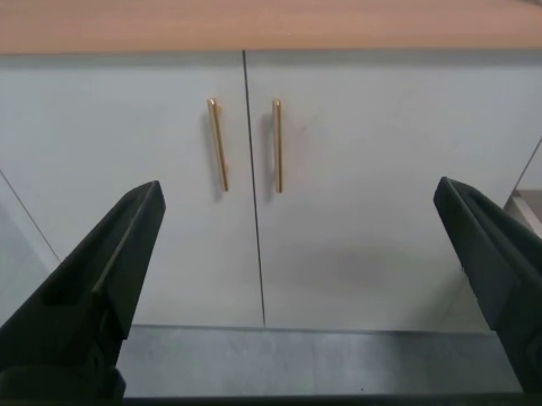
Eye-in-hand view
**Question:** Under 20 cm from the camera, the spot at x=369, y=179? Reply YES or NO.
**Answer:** NO.

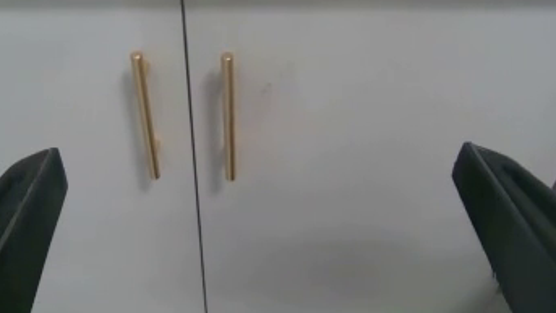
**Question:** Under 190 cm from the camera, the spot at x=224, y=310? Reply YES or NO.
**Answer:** YES.

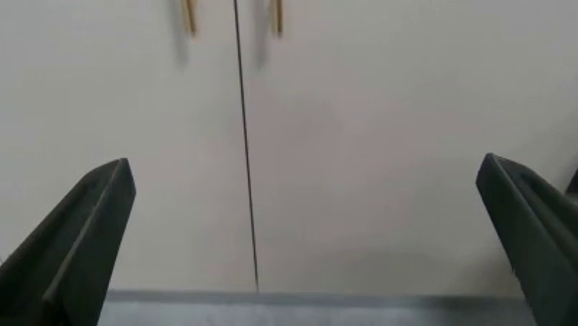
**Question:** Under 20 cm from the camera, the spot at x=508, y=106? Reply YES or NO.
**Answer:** NO.

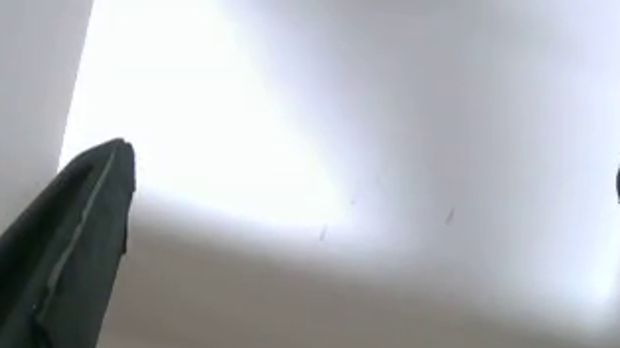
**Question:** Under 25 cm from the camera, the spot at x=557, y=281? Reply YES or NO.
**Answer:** NO.

